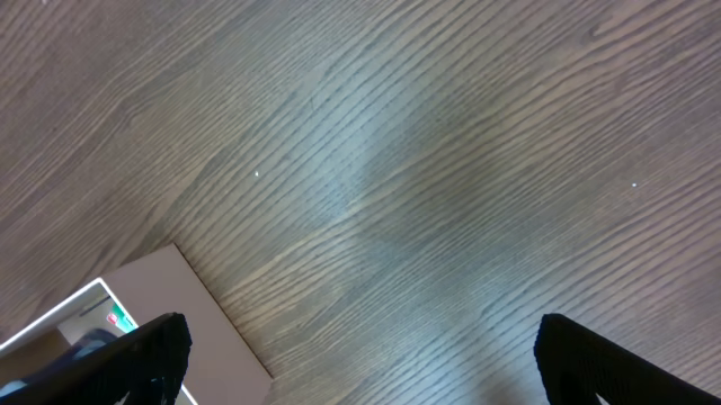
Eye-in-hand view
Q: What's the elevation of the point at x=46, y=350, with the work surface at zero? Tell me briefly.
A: Its height is 1.1 inches.
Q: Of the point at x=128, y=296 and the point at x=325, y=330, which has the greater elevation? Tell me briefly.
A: The point at x=128, y=296 is higher.
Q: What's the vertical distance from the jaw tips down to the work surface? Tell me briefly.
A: The drop is 10.6 inches.
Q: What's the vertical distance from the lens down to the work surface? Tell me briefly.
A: It's 14.0 inches up.
